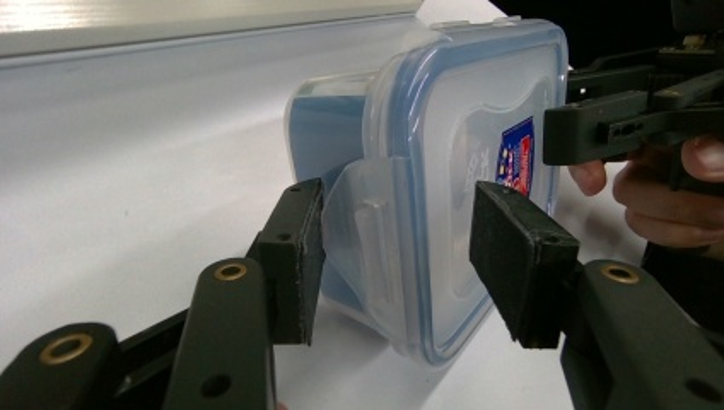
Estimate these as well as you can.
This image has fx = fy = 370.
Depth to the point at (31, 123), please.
13.4 centimeters

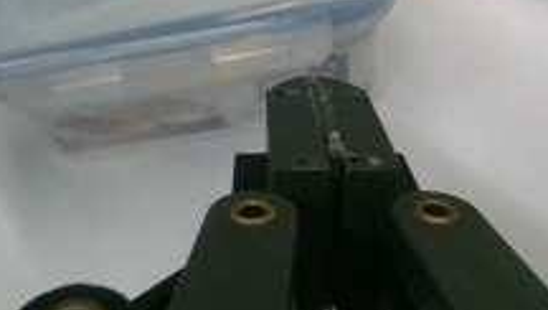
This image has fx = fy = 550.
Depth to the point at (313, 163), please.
8.1 centimeters

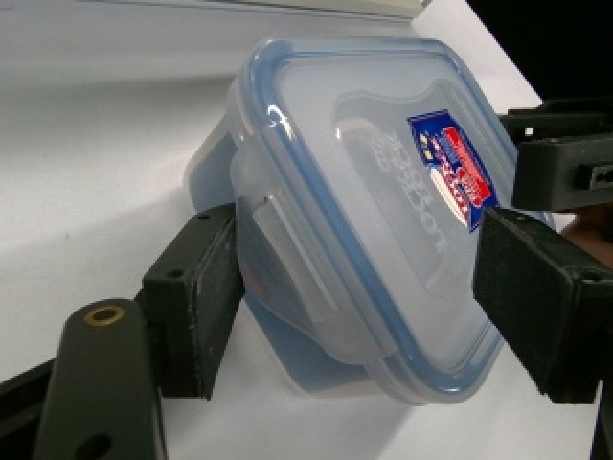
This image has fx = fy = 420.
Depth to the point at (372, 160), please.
11.5 centimeters

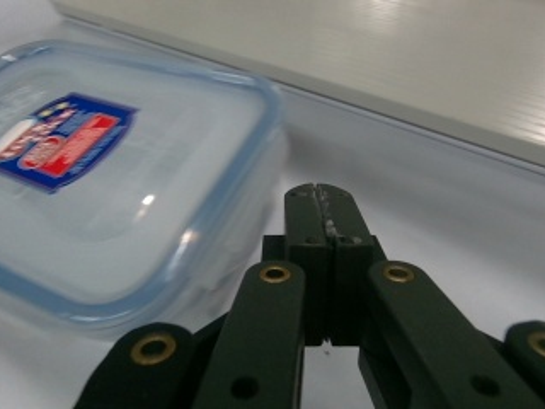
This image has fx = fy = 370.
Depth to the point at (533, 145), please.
14.0 centimeters

